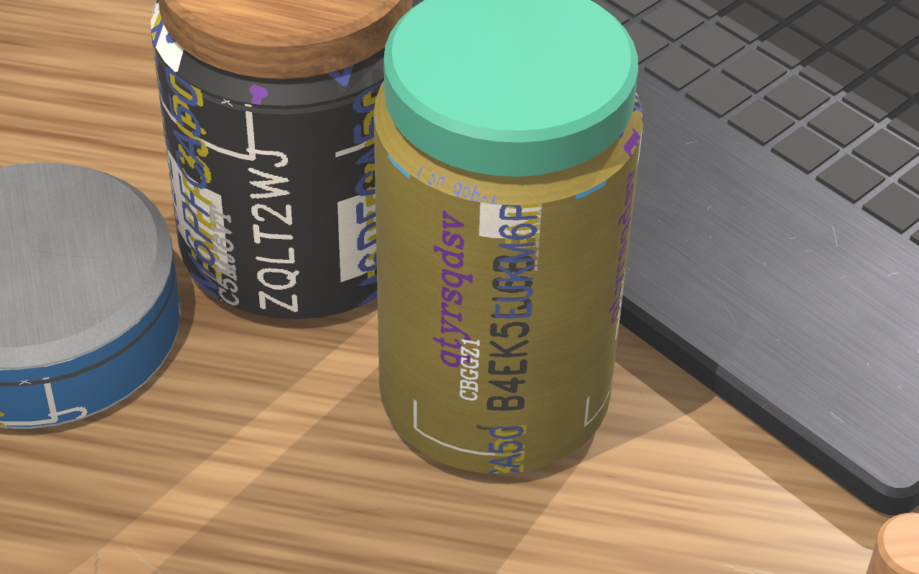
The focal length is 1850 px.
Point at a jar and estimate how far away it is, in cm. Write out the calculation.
Position in the image: (502, 225)
Edges: (376, 236), (629, 236)
Size in pixels = 629 - 376 = 253 px
True size ≈ 6.7 cm
Distance from the camera = focal length * true size / size in pixels = 1850 * 6.7 / 253 = 49.0 cm
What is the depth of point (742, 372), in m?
0.547
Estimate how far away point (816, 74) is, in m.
0.642
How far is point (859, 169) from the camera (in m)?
0.608
